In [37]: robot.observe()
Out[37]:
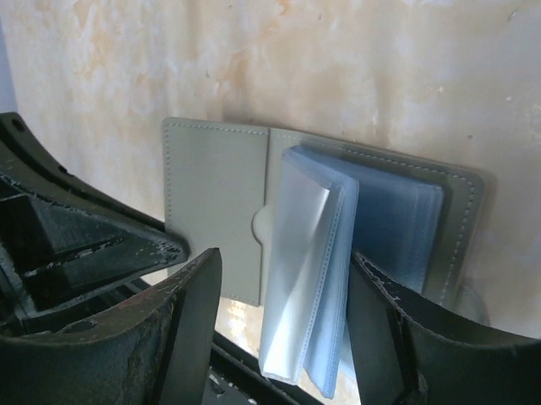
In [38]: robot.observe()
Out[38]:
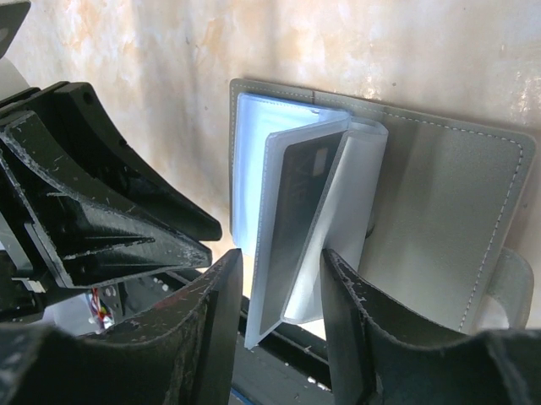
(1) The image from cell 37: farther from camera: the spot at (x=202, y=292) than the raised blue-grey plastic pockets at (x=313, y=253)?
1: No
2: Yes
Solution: 1
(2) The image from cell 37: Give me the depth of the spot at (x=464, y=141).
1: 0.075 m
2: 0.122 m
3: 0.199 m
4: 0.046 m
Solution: 2
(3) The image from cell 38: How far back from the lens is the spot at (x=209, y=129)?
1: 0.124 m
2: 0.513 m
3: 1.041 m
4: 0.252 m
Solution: 4
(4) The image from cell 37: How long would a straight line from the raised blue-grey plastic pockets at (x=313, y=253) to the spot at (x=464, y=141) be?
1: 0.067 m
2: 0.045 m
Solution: 1
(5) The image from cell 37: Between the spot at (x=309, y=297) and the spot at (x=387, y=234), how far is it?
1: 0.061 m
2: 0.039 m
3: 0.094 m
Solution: 2
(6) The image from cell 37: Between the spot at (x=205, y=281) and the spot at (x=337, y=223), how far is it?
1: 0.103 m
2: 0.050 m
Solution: 2
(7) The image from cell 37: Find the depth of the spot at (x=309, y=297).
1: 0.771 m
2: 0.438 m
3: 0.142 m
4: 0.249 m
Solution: 3
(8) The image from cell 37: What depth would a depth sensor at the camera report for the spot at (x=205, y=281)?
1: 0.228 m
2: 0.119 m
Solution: 2
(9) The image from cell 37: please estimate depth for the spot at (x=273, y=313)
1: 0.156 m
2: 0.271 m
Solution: 1
